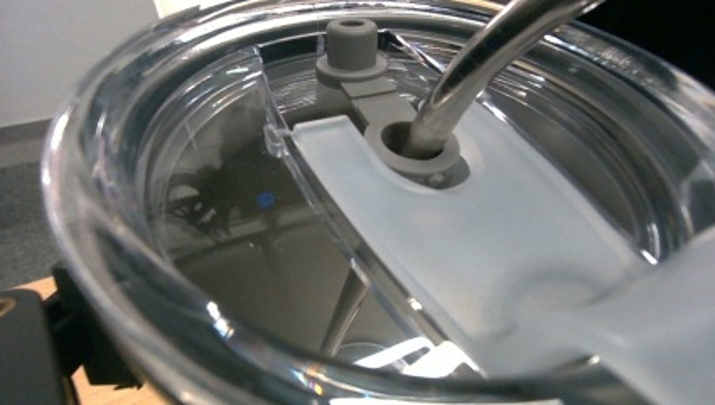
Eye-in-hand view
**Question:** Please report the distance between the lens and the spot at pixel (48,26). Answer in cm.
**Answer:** About 117.4cm from the camera.

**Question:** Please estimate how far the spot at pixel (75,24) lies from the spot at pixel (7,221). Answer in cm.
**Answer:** 66.3cm or so.

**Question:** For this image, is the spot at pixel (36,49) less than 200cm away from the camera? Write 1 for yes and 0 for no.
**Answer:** 1

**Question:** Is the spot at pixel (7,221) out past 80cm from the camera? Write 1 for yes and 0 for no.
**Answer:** 1

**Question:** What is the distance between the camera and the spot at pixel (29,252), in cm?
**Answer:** I'd say 100.8cm.

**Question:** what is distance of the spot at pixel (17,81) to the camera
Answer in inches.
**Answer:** Around 48.9in.

